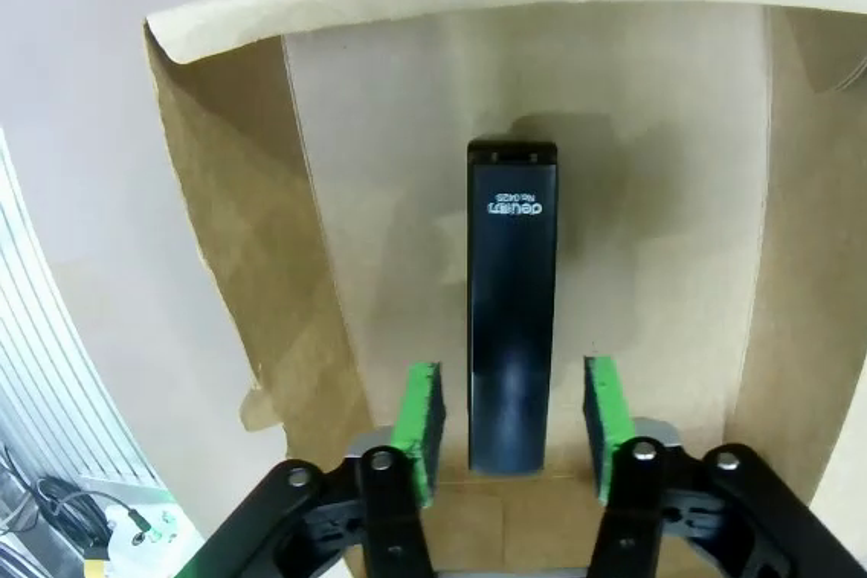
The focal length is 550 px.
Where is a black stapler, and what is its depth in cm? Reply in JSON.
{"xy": [512, 302], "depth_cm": 17.7}
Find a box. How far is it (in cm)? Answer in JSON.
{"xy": [825, 241], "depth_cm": 16.4}
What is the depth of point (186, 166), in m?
0.122
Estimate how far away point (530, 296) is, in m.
0.177
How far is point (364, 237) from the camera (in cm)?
21.9
